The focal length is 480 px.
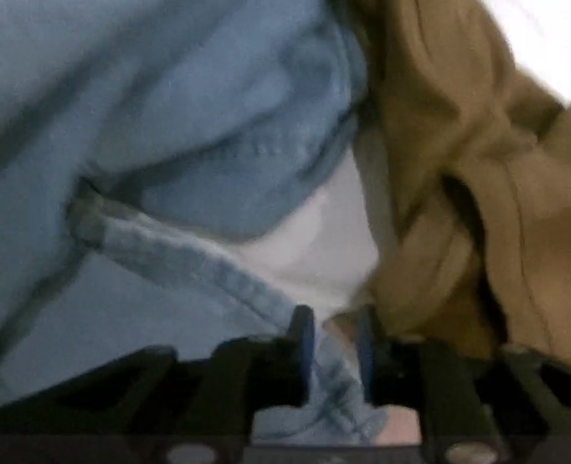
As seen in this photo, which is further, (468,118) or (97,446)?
(468,118)

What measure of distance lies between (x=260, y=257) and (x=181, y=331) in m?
0.061

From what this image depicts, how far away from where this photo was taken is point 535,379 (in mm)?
76

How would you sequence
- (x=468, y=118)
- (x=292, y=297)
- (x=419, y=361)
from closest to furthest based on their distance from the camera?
1. (x=419, y=361)
2. (x=468, y=118)
3. (x=292, y=297)

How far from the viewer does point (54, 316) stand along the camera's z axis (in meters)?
0.226

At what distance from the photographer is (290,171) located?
0.248 m

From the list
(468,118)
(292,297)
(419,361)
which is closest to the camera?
(419,361)

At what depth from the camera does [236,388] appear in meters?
0.082

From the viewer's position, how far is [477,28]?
208 mm

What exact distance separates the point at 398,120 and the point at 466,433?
0.561 feet

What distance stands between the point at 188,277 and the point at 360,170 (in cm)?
11.3

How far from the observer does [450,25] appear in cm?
19.9

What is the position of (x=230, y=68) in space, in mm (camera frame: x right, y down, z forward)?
(-27, -76, 215)

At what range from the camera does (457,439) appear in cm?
6.1

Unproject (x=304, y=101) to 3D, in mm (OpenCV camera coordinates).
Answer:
(9, -66, 237)

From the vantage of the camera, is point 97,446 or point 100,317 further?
point 100,317

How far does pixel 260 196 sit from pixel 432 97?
10.4cm

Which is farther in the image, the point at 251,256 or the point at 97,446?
the point at 251,256

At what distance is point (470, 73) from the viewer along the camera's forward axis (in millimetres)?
202

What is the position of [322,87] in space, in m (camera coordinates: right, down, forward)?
(0.018, -0.073, 0.235)

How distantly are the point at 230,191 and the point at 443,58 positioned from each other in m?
0.127

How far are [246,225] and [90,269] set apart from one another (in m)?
0.089

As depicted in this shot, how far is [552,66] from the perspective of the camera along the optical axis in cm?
26.4
